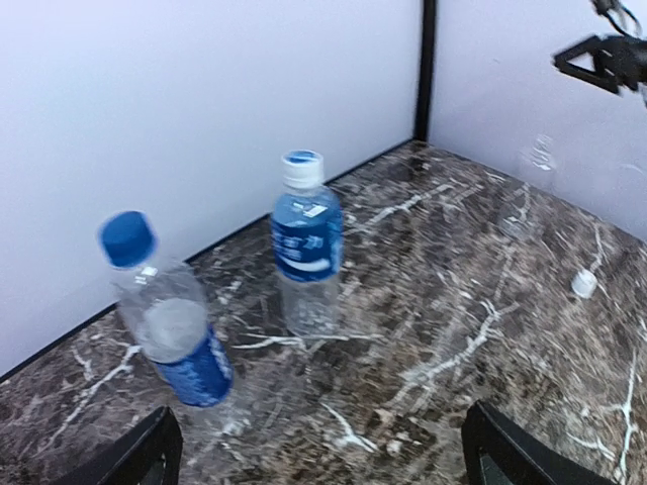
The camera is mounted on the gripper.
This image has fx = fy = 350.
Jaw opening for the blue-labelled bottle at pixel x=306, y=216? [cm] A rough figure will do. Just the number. 6
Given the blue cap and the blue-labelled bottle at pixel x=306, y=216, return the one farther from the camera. blue-labelled bottle
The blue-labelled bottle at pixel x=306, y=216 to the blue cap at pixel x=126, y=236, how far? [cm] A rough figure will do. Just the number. 16
